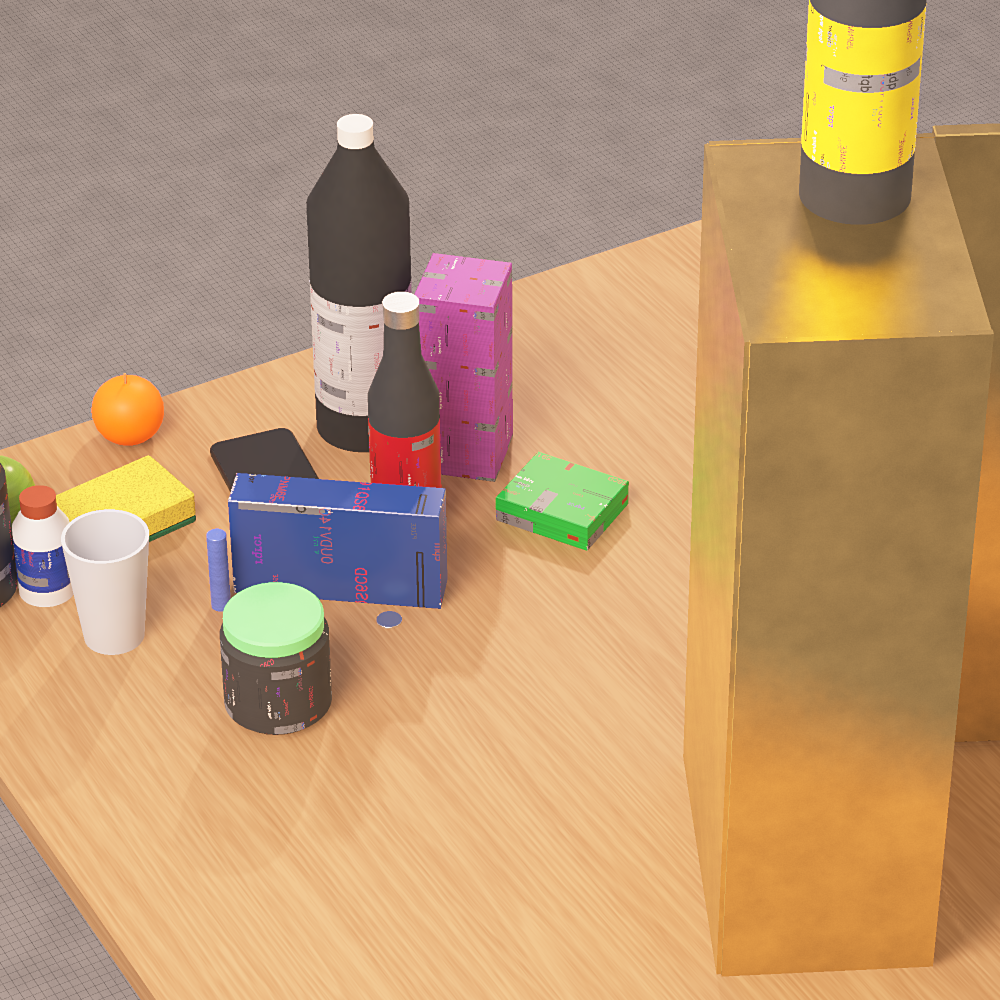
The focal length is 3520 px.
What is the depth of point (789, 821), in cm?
249.7
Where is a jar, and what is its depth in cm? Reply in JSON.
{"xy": [275, 659], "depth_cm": 275.4}
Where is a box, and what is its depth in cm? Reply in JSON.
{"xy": [469, 360], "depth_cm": 299.4}
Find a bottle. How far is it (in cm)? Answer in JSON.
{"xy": [403, 403], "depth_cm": 290.8}
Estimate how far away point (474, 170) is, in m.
5.07
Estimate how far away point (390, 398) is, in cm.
290.9
